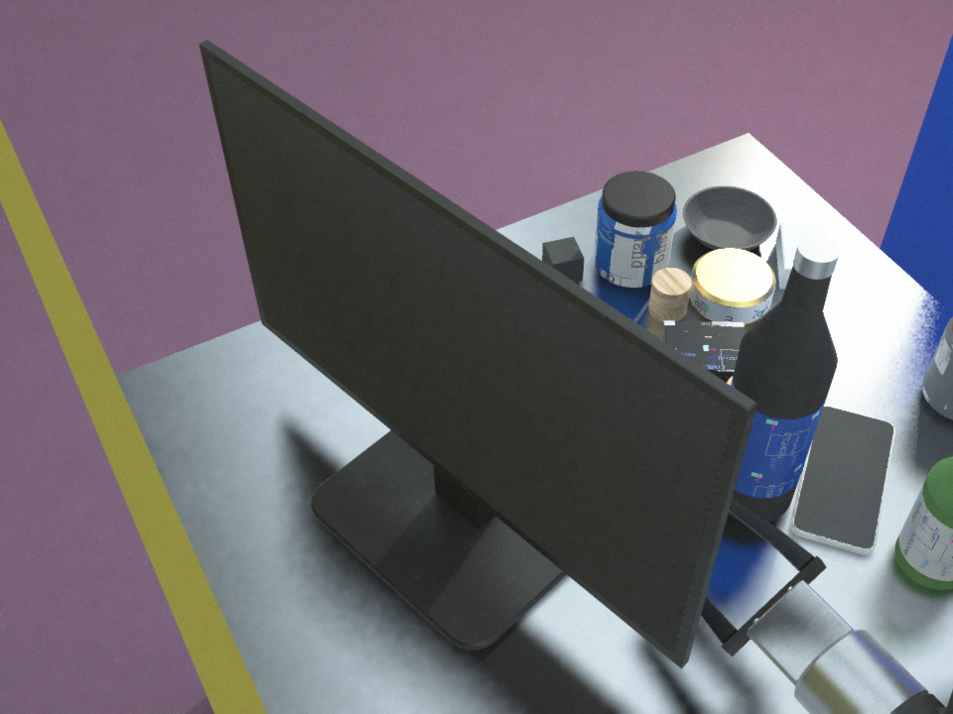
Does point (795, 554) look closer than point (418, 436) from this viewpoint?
Yes

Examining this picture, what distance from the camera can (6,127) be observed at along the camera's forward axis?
2566mm

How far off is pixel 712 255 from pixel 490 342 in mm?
482

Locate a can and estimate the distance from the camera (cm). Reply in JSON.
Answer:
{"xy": [732, 286], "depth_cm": 118.3}

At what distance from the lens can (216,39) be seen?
2.777m

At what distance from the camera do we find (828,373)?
90.3cm

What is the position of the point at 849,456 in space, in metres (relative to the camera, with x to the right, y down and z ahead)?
(0.343, 0.092, 1.075)

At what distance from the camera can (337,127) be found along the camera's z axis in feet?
2.635

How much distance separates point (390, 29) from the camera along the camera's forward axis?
2794 mm

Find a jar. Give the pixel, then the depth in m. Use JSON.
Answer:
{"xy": [634, 228], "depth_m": 1.168}

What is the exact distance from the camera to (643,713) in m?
0.924

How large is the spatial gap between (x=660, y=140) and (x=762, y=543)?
161.5 centimetres

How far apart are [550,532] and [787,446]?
21.3 centimetres

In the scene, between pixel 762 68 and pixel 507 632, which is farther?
pixel 762 68

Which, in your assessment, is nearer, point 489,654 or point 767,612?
point 767,612

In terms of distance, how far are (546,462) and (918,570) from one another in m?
0.369

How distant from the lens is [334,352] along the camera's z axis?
101.5 centimetres

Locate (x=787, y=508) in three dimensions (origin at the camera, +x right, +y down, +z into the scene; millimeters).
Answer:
(278, 135, 1045)

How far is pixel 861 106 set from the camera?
2573 mm
